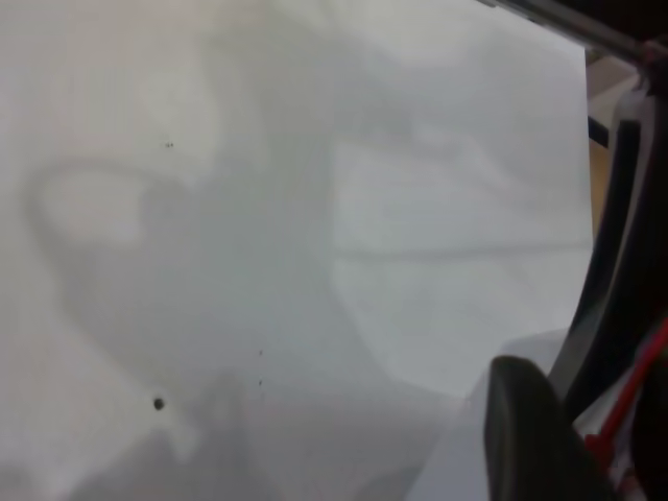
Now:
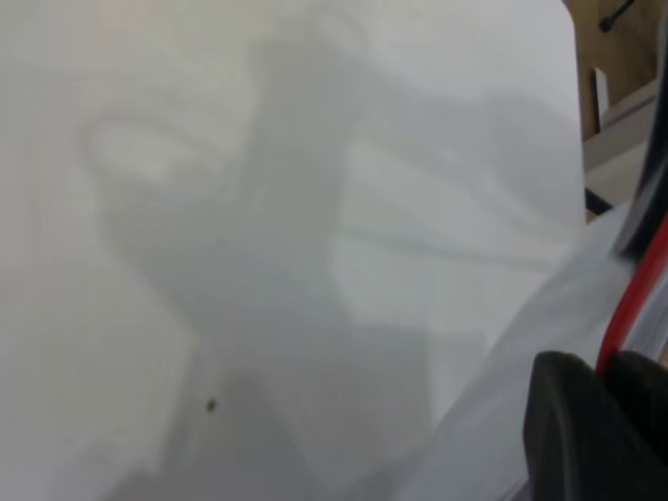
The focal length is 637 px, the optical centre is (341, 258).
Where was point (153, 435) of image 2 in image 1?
[68, 475]
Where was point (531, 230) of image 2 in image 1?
[508, 195]
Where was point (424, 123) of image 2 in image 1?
[385, 82]
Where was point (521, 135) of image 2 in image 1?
[496, 88]
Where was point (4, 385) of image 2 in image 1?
out of view
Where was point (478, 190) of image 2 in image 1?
[448, 155]
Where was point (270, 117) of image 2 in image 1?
[202, 86]
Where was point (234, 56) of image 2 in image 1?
[155, 16]
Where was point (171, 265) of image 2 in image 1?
[83, 272]
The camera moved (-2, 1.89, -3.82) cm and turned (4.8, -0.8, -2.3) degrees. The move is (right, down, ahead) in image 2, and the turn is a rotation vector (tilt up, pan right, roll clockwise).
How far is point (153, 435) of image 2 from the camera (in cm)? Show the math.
Same point in image 1: (68, 475)
Lens distortion: small
Corrected for the turn = (68, 475) rotated by (-4.8, 0.8, 2.3) degrees = (60, 523)
Parallax in x = 60 − 153 = -93 px
Pixels from centre = 60 − 341 = -281 px
Depth = (focal length × move right − pixels from centre × move ahead) / parallax = (637 × (-2) − (-281) × (-3.82)) / (-93) = (-1274 − 1073.42) / (-93) = -2347.42 / (-93) = 25.2 cm
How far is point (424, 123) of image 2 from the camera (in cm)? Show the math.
Same point in image 1: (385, 82)
Lens distortion: small
Corrected for the turn = (385, 82) rotated by (-4.8, 0.8, 2.3) degrees = (399, 140)
Parallax in x = 399 − 424 = -25 px
Pixels from centre = 399 − 341 = 58 px
Depth = (focal length × move right − pixels from centre × move ahead) / parallax = (637 × (-2) − 58 × (-3.82)) / (-25) = (-1274 − (-221.56)) / (-25) = -1052.44 / (-25) = 42.1 cm
